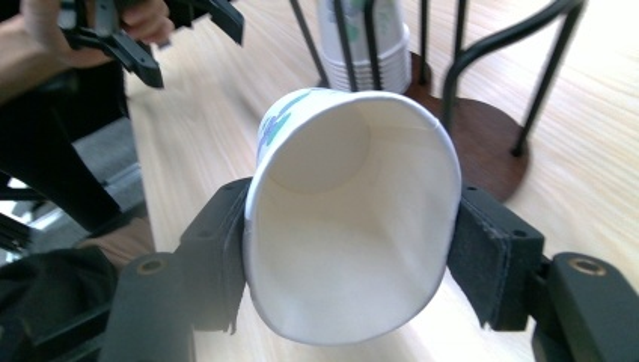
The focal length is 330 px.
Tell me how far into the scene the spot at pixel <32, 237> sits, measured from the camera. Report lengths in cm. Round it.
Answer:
132 cm
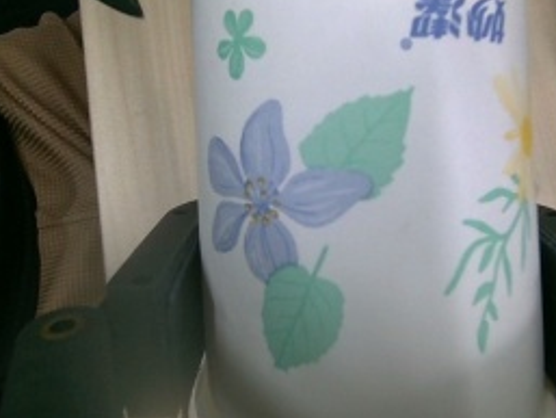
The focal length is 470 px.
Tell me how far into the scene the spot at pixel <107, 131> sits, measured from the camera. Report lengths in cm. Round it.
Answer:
18 cm
